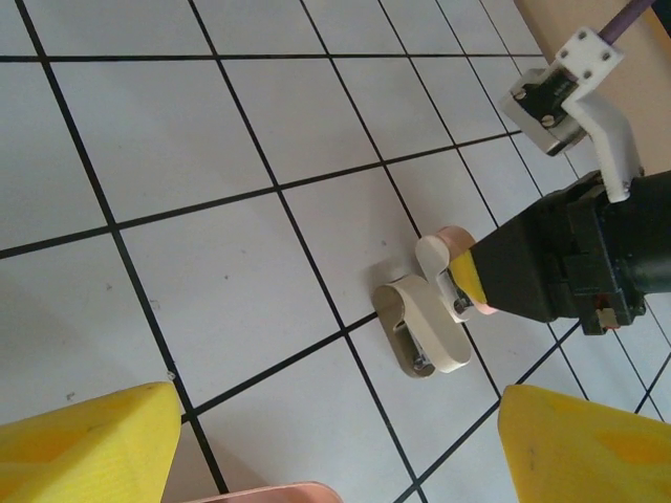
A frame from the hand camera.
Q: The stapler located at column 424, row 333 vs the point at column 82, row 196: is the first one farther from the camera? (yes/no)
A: yes
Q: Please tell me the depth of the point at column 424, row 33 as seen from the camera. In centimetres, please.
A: The point at column 424, row 33 appears at a camera distance of 42.5 centimetres.
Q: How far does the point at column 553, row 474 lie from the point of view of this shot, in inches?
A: The depth of the point at column 553, row 474 is 2.9 inches.
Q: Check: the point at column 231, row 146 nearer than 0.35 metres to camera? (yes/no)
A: yes
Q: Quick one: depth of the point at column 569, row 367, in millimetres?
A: In this image, the depth of the point at column 569, row 367 is roughly 364 millimetres.
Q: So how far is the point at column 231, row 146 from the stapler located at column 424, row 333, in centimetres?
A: The 3D distance between the point at column 231, row 146 and the stapler located at column 424, row 333 comes to 16.6 centimetres.
